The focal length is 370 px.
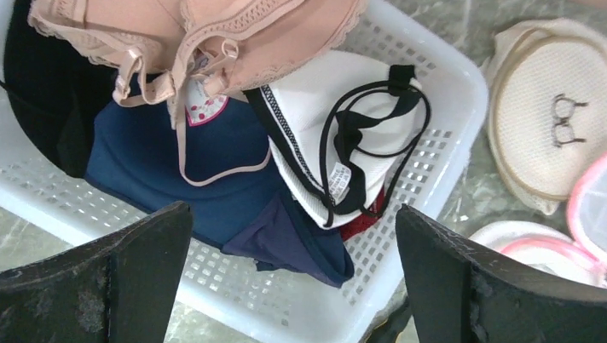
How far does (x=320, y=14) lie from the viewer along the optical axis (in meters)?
0.237

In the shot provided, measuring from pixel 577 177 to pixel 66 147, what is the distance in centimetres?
47.3

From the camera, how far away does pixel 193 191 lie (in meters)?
0.277

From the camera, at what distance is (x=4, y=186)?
254mm

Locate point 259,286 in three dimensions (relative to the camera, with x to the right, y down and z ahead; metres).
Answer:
(-0.037, 0.097, 0.310)

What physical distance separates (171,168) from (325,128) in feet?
0.387

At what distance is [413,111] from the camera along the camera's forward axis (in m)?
0.308

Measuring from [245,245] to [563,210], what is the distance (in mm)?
354

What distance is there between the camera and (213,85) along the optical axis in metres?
0.252

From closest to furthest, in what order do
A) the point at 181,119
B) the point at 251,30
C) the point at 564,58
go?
the point at 251,30 < the point at 181,119 < the point at 564,58

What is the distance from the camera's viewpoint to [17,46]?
25.1 cm

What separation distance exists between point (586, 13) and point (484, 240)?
279mm

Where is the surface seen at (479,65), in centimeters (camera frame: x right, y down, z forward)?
(18.9, -11.4, 39.0)

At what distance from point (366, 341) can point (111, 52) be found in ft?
1.164

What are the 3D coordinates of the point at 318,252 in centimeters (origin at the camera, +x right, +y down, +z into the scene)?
(1.2, 6.3, 28.7)

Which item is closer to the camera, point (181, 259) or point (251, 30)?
point (181, 259)

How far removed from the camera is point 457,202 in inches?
15.47

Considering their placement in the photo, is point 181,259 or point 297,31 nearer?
point 181,259

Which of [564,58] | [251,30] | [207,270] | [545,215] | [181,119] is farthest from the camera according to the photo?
[545,215]

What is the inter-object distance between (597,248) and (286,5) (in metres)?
0.386

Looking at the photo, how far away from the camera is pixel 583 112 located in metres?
0.371

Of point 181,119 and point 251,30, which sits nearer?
point 251,30

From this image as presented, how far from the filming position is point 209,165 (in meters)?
0.282
